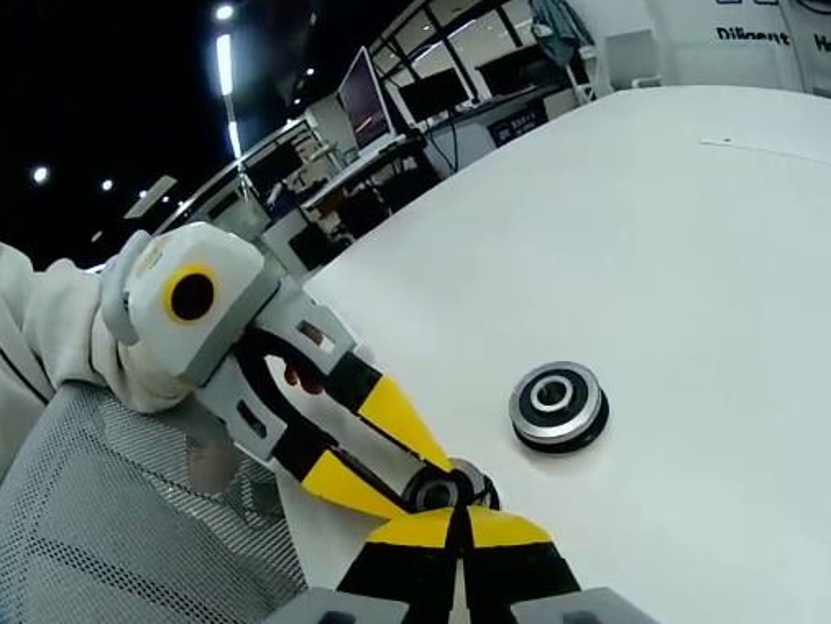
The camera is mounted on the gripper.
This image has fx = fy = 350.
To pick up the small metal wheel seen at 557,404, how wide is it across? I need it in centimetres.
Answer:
4.0
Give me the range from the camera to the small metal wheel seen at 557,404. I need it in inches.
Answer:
5.4
